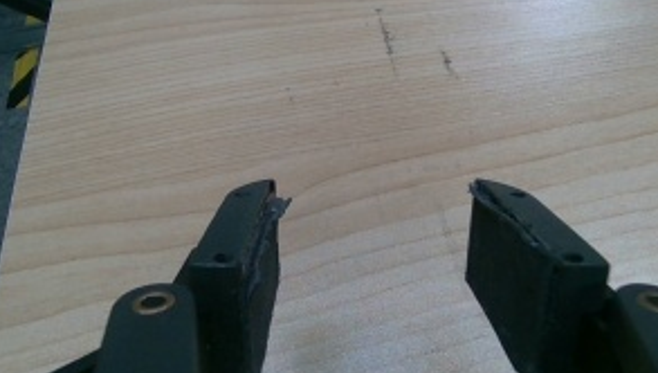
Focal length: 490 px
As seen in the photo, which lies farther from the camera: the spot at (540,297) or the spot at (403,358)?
spot at (403,358)
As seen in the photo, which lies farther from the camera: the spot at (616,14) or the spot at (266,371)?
spot at (616,14)
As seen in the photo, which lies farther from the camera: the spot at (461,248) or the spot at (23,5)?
spot at (23,5)
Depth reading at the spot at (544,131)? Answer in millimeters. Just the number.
173
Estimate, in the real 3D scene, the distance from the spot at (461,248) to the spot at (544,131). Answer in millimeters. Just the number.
57
